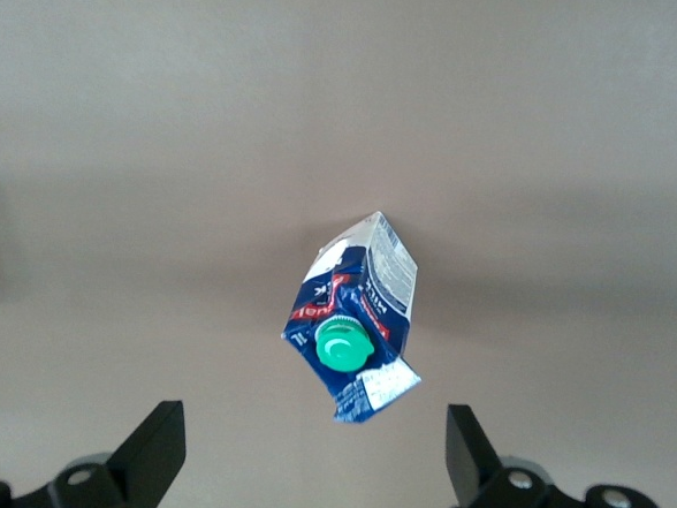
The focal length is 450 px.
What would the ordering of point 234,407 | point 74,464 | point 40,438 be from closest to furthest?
point 74,464 < point 234,407 < point 40,438

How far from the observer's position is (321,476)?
538 millimetres

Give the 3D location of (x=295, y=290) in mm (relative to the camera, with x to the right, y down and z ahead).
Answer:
(-44, 38, 463)

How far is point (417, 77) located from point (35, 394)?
0.574m

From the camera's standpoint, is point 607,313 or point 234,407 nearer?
point 607,313

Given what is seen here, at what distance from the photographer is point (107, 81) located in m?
0.418

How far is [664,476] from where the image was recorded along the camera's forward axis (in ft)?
1.566

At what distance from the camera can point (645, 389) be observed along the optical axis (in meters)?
0.448

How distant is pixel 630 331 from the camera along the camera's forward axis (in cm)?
43.1

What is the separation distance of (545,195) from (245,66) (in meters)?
0.294

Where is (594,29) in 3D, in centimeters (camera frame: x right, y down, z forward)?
(20.9, -18.3, 35.4)

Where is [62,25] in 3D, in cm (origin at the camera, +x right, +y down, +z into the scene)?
(-25.1, -20.8, 40.7)

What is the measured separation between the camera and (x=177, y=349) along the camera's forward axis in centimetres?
50.4

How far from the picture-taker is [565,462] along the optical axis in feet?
1.602

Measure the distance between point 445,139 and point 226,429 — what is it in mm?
410

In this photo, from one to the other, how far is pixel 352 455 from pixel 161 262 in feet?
1.016

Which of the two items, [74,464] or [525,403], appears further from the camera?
[525,403]

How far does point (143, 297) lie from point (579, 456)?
511mm

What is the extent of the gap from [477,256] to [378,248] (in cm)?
11.4

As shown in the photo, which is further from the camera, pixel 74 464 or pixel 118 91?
pixel 118 91

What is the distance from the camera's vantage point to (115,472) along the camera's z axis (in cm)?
11.5

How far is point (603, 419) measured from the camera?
0.465m

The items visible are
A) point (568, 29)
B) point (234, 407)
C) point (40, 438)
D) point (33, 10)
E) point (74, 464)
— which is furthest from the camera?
point (40, 438)
